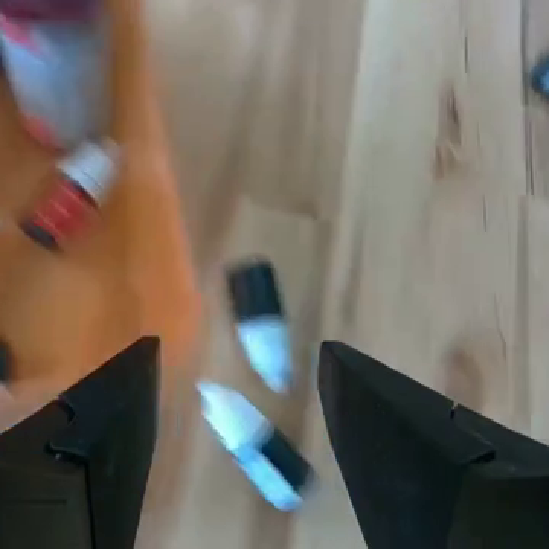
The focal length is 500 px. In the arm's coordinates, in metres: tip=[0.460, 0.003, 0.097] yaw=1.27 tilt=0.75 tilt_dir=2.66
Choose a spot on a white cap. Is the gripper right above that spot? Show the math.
White cap: at (237, 420)
Going straight down, the gripper lands at: (196, 411)
Error right in the image ≈ 0.013 m
Error up in the image ≈ -0.004 m
Image right, in the arm's axes = (cos(yaw), sin(yaw)) = (cos(1.27), sin(1.27)) = (0.296, 0.955)
Image up, in the arm's axes = (-sin(yaw), cos(yaw)) = (-0.955, 0.296)
Move = error right · image right + error up · image up = 0.013 · (0.296, 0.955) + (-0.004) · (-0.955, 0.296) = (0.008, 0.011) m
Target = tip + move = (0.460, 0.003) + (0.008, 0.011) = (0.468, 0.014) m
Distance to move = √(0.008² + 0.011²) = 0.014 m
Lined up (within 0.02 m)? 0.014 < 0.02, so yes
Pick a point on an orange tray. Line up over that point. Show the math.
Orange tray: at (70, 302)
Going straight down, the gripper lands at: (196, 411)
Error right in the image ≈ -0.049 m
Error up in the image ≈ 0.038 m
Image right, in the arm's axes = (cos(yaw), sin(yaw)) = (cos(1.27), sin(1.27)) = (0.296, 0.955)
Image up, in the arm's axes = (-sin(yaw), cos(yaw)) = (-0.955, 0.296)
Move = error right · image right + error up · image up = -0.049 · (0.296, 0.955) + 0.038 · (-0.955, 0.296) = (-0.051, -0.036) m
Target = tip + move = (0.460, 0.003) + (-0.051, -0.036) = (0.409, -0.033) m
Distance to move = √((-0.051)² + (-0.036)²) = 0.062 m
Lined up already (within 0.02 m)? 0.062 ≥ 0.02, so no
